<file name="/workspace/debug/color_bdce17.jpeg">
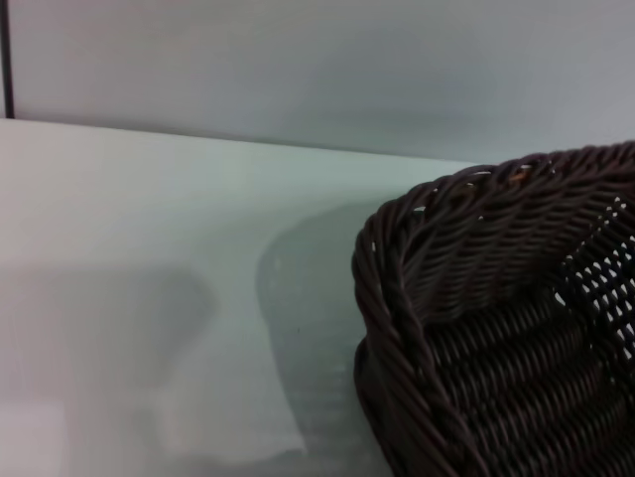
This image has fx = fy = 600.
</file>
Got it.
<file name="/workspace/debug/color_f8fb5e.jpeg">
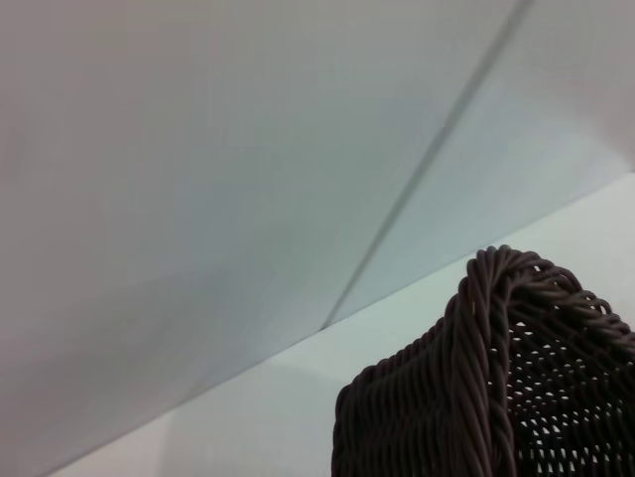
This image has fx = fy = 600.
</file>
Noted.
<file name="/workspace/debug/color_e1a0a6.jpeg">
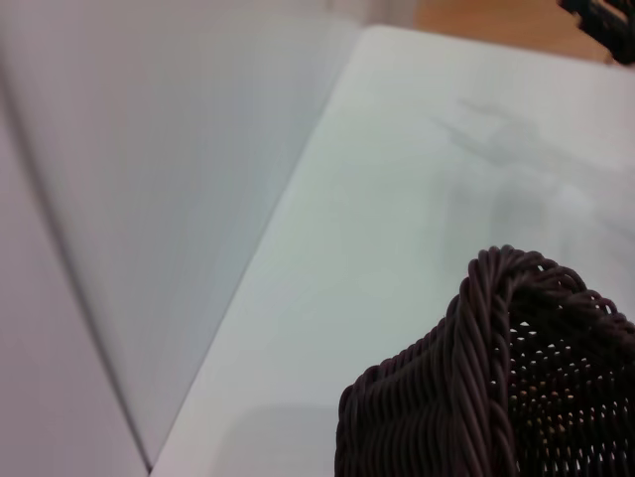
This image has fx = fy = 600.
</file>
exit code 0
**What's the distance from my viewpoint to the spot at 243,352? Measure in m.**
0.474 metres

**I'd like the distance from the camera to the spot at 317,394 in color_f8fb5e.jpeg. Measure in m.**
0.434 metres

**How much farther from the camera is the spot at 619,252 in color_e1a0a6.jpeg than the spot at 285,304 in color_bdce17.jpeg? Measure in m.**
0.290 metres

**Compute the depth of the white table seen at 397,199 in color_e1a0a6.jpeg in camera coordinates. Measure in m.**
0.601 metres

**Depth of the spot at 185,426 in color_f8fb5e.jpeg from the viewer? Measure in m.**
0.389 metres

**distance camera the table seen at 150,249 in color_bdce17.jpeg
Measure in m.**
0.287 metres

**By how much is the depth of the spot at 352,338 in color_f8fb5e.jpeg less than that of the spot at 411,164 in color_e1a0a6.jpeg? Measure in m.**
0.159 metres

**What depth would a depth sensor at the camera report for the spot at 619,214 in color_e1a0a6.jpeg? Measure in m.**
0.611 metres

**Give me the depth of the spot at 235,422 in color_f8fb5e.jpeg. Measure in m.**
0.401 metres

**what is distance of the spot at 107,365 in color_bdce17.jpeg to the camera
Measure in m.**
0.246 metres

